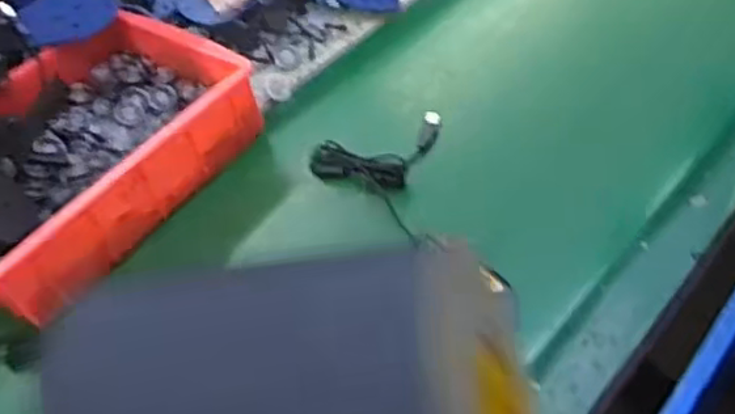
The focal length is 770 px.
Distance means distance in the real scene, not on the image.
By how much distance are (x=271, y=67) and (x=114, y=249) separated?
275mm

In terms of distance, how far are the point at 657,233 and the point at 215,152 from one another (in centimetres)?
41.8

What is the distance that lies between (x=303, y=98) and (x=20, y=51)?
0.274 metres

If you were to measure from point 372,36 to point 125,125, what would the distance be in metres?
0.281

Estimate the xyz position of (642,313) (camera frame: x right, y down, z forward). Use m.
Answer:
(0.220, 0.085, 0.598)

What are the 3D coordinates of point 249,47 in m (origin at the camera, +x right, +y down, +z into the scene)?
(-0.127, -0.178, 0.879)

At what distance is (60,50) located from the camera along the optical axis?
81.7cm

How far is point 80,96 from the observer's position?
2.687 feet

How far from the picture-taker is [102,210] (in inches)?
26.81

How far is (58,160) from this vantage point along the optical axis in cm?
75.7

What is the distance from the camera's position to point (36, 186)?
30.69 inches

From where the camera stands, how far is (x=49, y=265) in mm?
655

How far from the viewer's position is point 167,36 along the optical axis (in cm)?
81.7

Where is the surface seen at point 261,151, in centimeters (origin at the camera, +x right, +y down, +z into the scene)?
(-10.5, -5.8, 81.5)

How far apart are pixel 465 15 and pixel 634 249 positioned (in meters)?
0.360

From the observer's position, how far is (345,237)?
76.6cm

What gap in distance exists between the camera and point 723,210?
64.4 cm

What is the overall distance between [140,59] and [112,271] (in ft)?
0.785
